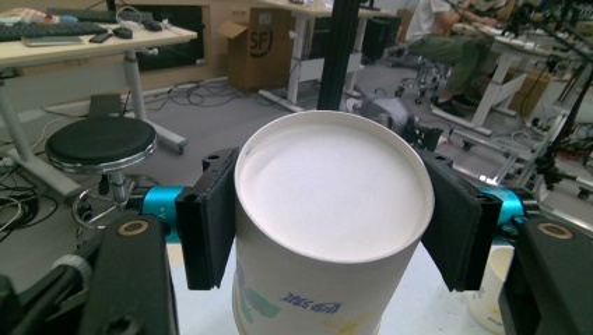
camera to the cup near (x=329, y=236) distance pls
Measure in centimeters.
7.9cm or so.
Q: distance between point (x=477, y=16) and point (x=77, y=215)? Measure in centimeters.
roughly 306.0cm
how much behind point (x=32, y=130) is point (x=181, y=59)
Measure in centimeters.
It's 68.9cm deeper.
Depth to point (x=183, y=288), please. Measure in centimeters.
It's roughly 35.2cm from the lens.
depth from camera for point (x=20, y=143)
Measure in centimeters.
Its depth is about 132.7cm.
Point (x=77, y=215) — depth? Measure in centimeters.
About 106.2cm from the camera.
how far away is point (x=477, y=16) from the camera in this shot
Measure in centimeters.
Around 251.1cm.
